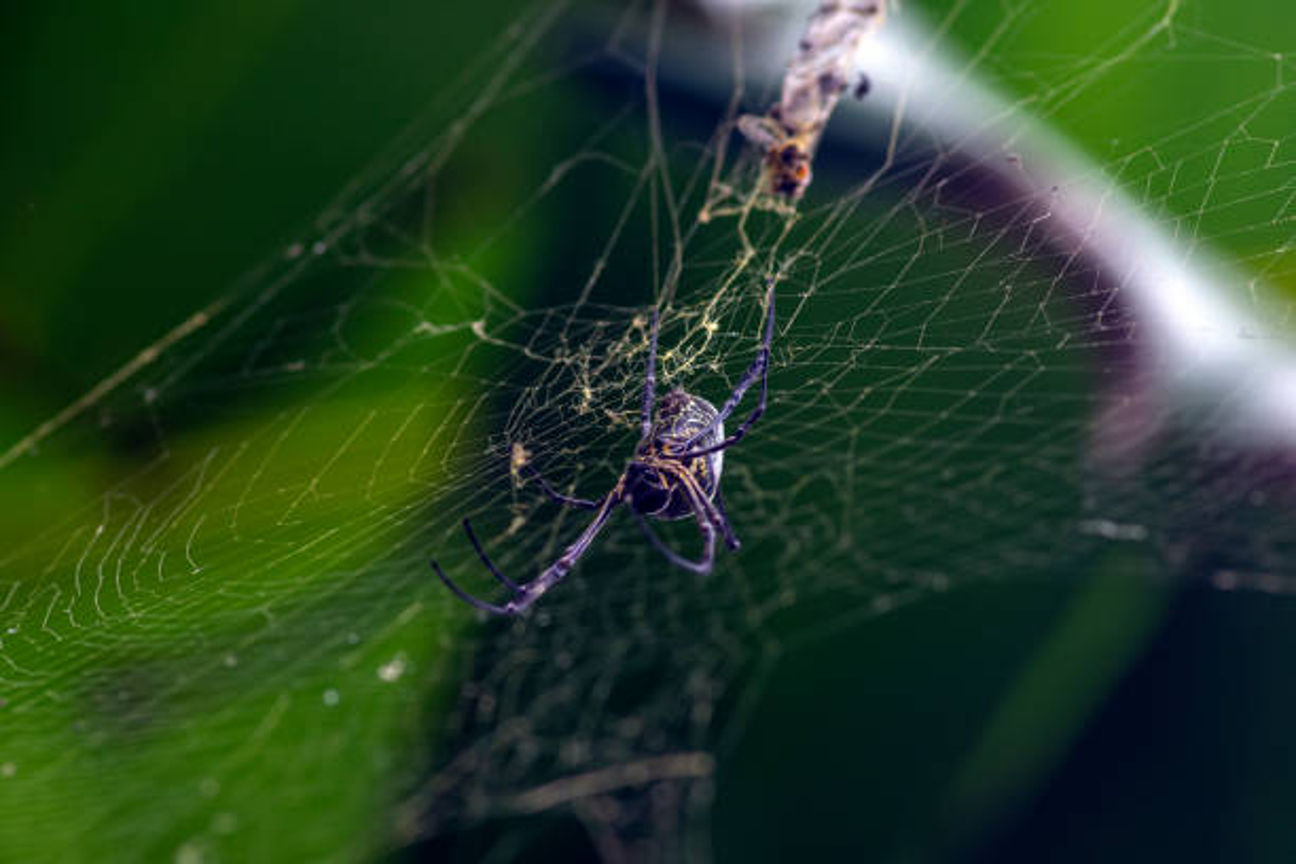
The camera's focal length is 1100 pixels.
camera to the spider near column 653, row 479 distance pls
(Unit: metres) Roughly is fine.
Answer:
0.16 m.
